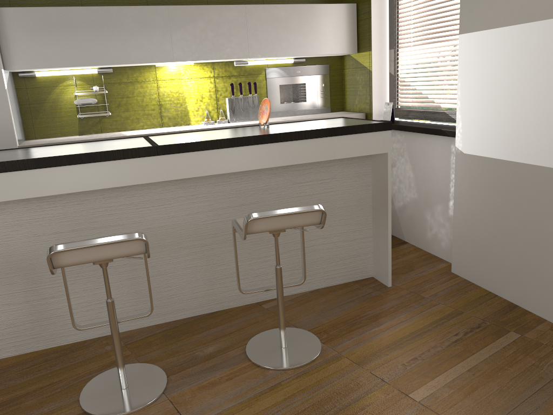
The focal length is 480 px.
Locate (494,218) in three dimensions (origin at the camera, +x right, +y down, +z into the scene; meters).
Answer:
(1.38, 0.07, 3.03)

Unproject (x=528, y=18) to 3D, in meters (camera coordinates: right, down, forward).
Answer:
(1.36, -1.02, 2.58)

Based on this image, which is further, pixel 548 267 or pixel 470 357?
pixel 548 267

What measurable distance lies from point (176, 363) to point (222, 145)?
1.21 m

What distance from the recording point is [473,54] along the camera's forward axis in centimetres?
300

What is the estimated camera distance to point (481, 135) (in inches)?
119

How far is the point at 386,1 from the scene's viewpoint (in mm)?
4211

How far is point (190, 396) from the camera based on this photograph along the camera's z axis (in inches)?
90.2

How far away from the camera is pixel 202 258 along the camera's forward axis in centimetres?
302

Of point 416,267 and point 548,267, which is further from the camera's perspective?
point 416,267

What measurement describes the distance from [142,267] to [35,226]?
634mm

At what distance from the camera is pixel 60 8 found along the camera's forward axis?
3.56 m

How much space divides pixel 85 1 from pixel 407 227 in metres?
3.27

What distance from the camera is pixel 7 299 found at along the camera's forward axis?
267cm

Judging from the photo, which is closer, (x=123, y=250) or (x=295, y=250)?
(x=123, y=250)

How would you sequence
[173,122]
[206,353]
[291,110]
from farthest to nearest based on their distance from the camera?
[291,110] → [173,122] → [206,353]

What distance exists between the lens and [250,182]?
3.02 meters

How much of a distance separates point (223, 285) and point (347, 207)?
995 millimetres

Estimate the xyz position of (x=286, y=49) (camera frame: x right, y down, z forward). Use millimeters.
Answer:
(88, -1392, 4220)

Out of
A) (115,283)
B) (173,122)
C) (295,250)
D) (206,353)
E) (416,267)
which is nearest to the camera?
(206,353)

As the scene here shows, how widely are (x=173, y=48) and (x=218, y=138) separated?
1528mm

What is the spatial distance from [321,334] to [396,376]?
54 cm

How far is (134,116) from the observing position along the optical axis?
4.22 metres
